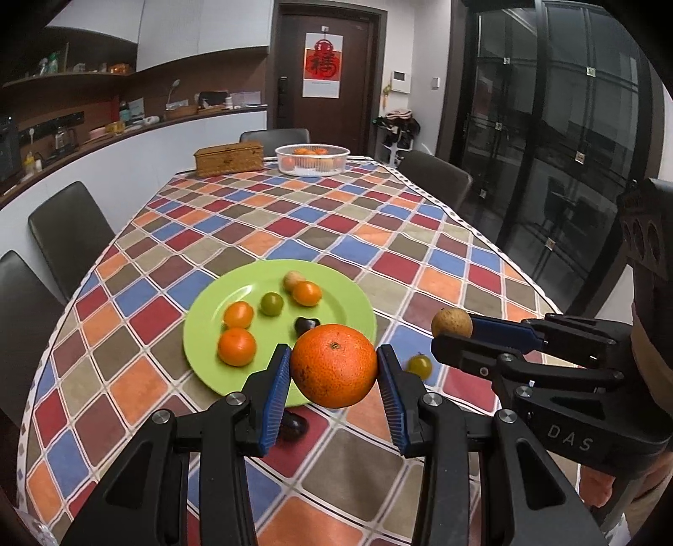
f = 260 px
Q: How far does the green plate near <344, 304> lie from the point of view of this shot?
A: 31.5 cm
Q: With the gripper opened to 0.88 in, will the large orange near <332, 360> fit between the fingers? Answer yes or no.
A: no
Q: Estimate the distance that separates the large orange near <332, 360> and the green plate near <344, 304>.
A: 21.2 cm
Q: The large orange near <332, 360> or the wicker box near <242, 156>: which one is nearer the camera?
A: the large orange
